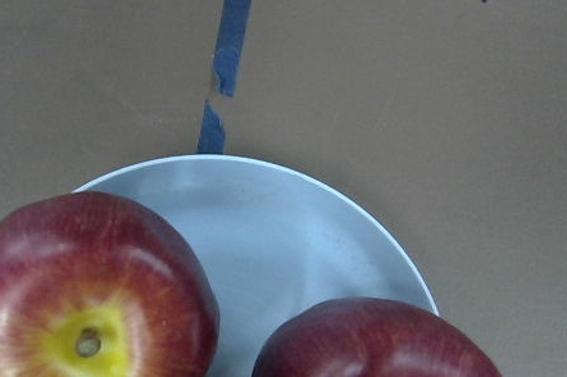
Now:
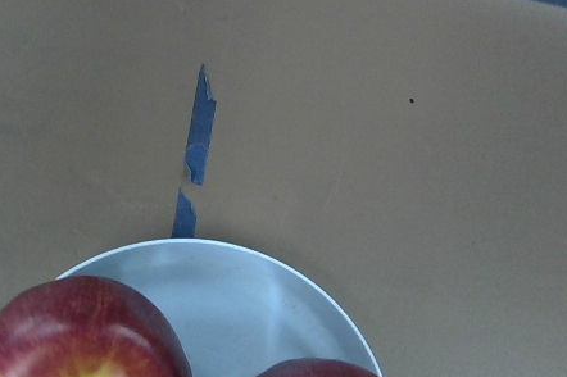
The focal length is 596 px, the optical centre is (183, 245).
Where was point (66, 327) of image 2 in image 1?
[68, 246]
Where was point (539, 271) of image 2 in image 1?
out of view
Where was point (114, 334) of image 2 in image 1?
[128, 256]
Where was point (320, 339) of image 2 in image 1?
[366, 276]
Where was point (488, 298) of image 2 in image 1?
[563, 235]
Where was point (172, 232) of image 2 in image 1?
[197, 150]
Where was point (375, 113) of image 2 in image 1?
[439, 13]
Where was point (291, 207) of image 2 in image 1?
[337, 123]
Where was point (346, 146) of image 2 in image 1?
[404, 53]
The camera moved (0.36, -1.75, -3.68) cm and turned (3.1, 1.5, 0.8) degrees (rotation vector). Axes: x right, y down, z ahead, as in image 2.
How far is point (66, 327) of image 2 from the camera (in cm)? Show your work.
Match in image 1: (68, 246)
Lens distortion: small
Without the rotation = (68, 246) rotated by (-3.1, -1.5, -0.8) degrees = (52, 280)
Shift in y = 280 - 327 = -47 px
Pixels from centre = 280 - 245 = 35 px
Depth = (focal length * move down - pixels from centre * move ahead) / shift = (596 * (-1.75) - 35 * (-3.68)) / (-47) = (-1043 - (-128.8)) / (-47) = -914.2 / (-47) = 19.5 cm
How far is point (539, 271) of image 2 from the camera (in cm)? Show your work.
Match in image 1: out of view, so can't triangulate
Depth by eye: about 28.0 cm
